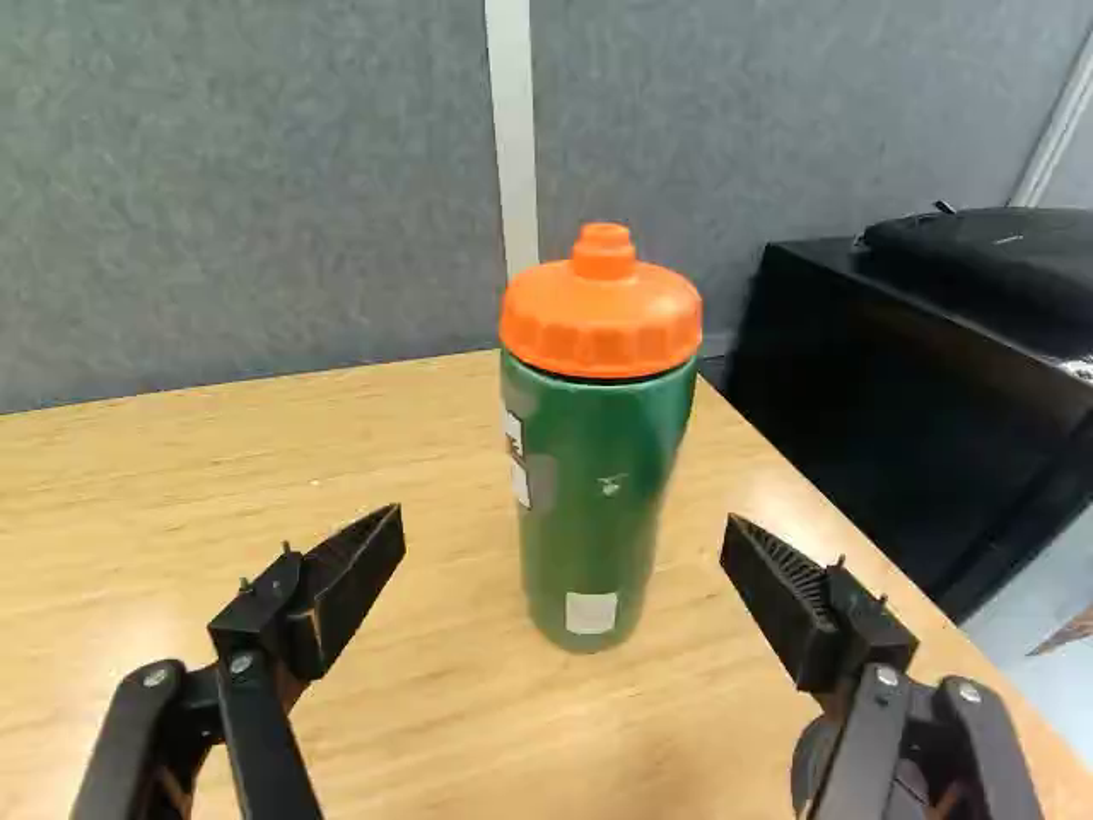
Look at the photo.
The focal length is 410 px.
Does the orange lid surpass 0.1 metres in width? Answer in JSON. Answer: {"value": false}
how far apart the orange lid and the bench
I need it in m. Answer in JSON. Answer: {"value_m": 0.35}
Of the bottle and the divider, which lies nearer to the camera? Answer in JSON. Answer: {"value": "bottle"}
